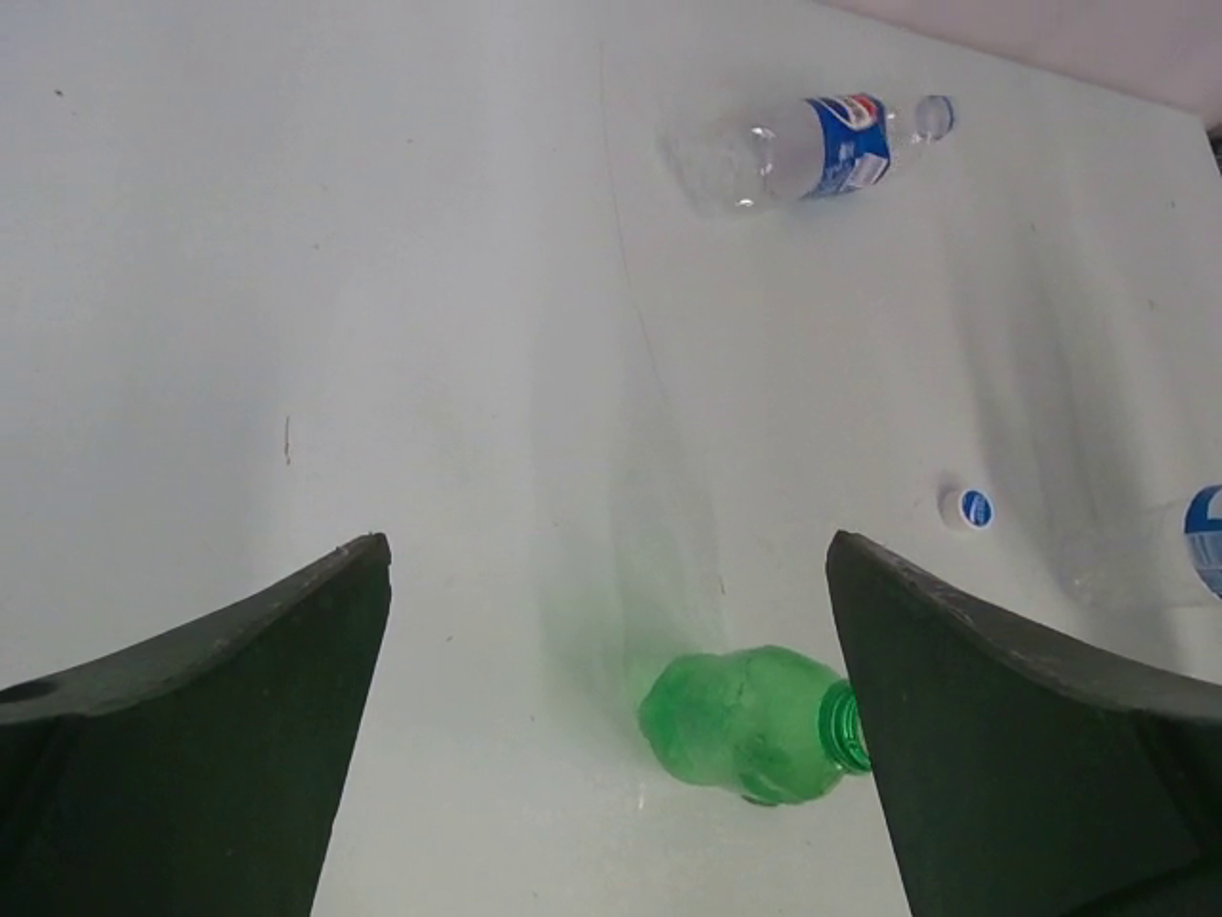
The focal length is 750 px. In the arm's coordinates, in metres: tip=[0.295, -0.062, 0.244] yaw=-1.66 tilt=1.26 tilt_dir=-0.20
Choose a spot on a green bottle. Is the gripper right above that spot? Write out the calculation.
Green bottle: at (760, 725)
Spot straight below the gripper: (448, 663)
Error right in the image ≈ 0.103 m
Error up in the image ≈ -0.031 m
Image right, in the arm's axes = (cos(yaw), sin(yaw)) = (cos(-1.66), sin(-1.66)) = (-0.089, -0.996)
Image up, in the arm's axes = (-sin(yaw), cos(yaw)) = (0.996, -0.089)
Move = error right × image right + error up × image up = 0.103 × (-0.089, -0.996) + (-0.031) × (0.996, -0.089) = (-0.040, -0.100) m
New position = tip + move = (0.295, -0.062) + (-0.040, -0.100) = (0.255, -0.162) m
Length of the move = √((-0.040)² + (-0.100)²) = 0.108 m
Lined up (within 0.02 m)? 0.108 ≥ 0.02, so no
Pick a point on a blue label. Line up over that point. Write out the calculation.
Blue label: at (854, 148)
Spot straight below the gripper: (448, 663)
Error right in the image ≈ 0.236 m
Error up in the image ≈ 0.336 m
Image right, in the arm's axes = (cos(yaw), sin(yaw)) = (cos(-1.66), sin(-1.66)) = (-0.089, -0.996)
Image up, in the arm's axes = (-sin(yaw), cos(yaw)) = (0.996, -0.089)
Move = error right × image right + error up × image up = 0.236 × (-0.089, -0.996) + 0.336 × (0.996, -0.089) = (0.314, -0.265) m
New position = tip + move = (0.295, -0.062) + (0.314, -0.265) = (0.609, -0.327) m
Length of the move = √(0.314² + (-0.265)²) = 0.411 m
Lined up before moving (within 0.02 m)? 0.411 ≥ 0.02, so no
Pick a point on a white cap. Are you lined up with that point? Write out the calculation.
White cap: at (965, 507)
Spot straight below the gripper: (448, 663)
Error right in the image ≈ 0.324 m
Error up in the image ≈ 0.106 m
Image right, in the arm's axes = (cos(yaw), sin(yaw)) = (cos(-1.66), sin(-1.66)) = (-0.089, -0.996)
Image up, in the arm's axes = (-sin(yaw), cos(yaw)) = (0.996, -0.089)
Move = error right × image right + error up × image up = 0.324 × (-0.089, -0.996) + 0.106 × (0.996, -0.089) = (0.077, -0.332) m
New position = tip + move = (0.295, -0.062) + (0.077, -0.332) = (0.372, -0.394) m
Length of the move = √(0.077² + (-0.332)²) = 0.341 m
Lined up (within 0.02 m)? 0.341 ≥ 0.02, so no
